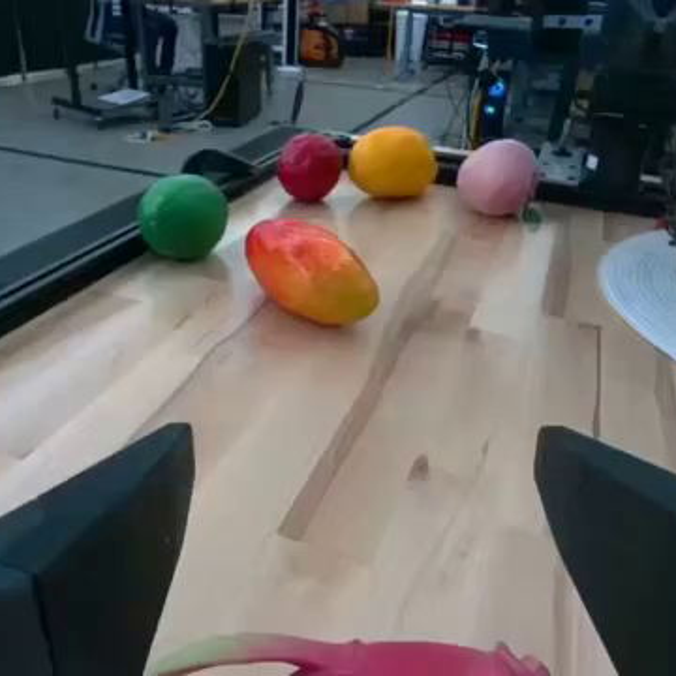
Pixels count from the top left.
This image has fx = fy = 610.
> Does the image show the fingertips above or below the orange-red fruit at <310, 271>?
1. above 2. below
2
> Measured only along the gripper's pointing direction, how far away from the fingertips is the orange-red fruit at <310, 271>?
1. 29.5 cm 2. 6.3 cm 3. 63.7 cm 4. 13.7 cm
1
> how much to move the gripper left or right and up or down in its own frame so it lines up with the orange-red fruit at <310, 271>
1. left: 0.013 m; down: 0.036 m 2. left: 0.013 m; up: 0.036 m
1
